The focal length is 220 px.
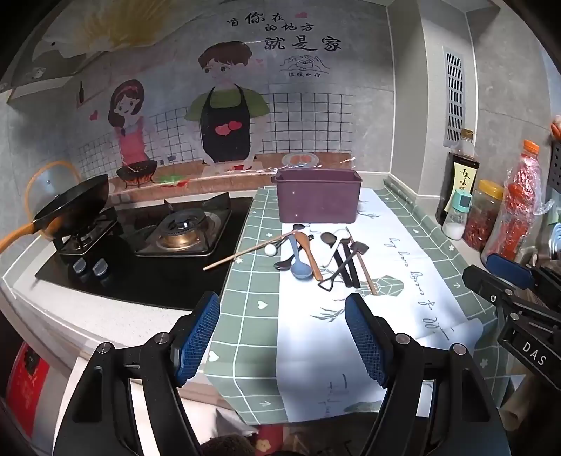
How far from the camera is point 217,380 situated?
0.208 m

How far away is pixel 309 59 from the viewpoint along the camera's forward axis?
475 mm

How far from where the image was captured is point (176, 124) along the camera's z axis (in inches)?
23.11

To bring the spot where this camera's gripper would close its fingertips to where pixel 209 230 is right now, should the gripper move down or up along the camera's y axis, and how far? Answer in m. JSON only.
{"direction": "up", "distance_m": 0.049}

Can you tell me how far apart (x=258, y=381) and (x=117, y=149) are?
90.2cm

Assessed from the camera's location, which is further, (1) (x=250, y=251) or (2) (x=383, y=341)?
(1) (x=250, y=251)

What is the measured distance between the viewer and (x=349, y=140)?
2.016ft

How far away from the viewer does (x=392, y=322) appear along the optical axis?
0.845ft

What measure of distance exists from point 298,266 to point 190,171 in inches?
21.45

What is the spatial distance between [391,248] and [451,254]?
145mm

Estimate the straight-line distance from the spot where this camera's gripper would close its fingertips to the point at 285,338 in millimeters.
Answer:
157

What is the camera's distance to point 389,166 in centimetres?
65.2

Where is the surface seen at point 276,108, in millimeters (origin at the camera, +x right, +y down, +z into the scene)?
(-15, -389, 569)

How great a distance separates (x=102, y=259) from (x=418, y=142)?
0.834 m

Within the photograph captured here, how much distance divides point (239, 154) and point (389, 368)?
0.691m

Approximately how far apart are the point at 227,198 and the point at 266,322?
0.365 meters

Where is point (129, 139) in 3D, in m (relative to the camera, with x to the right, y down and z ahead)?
(-0.569, -0.367, 0.599)

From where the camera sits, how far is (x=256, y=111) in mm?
574

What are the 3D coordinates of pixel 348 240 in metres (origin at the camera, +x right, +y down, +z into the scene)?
(0.137, 0.006, 0.430)

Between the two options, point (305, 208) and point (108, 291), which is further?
point (305, 208)

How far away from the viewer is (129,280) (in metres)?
0.343

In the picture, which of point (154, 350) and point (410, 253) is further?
point (410, 253)

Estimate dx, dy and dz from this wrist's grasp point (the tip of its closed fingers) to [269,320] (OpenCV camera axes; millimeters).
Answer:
(-16, 79, 152)

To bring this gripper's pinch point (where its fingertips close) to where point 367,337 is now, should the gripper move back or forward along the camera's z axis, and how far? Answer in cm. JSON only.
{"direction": "back", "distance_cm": 5.0}

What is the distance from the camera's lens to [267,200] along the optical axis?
617mm

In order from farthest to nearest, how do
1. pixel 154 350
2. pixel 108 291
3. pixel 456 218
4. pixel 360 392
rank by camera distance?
pixel 456 218
pixel 108 291
pixel 360 392
pixel 154 350

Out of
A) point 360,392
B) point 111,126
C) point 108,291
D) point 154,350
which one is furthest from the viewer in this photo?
point 111,126
